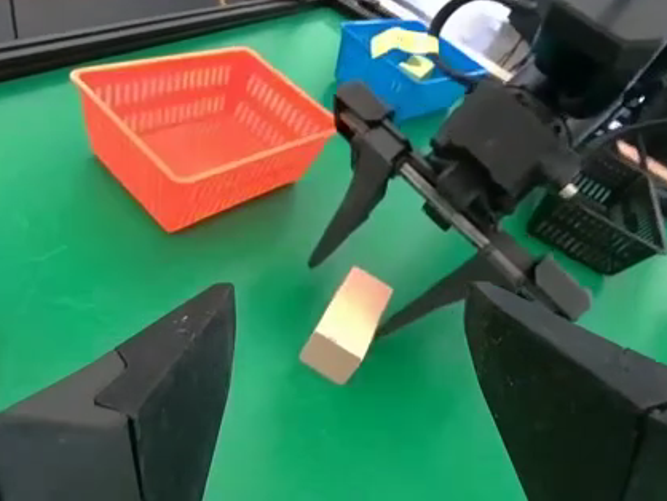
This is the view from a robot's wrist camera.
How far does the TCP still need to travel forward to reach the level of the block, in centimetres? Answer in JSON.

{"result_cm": 15.9}

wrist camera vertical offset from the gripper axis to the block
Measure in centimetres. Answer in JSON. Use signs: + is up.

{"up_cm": -10.0}

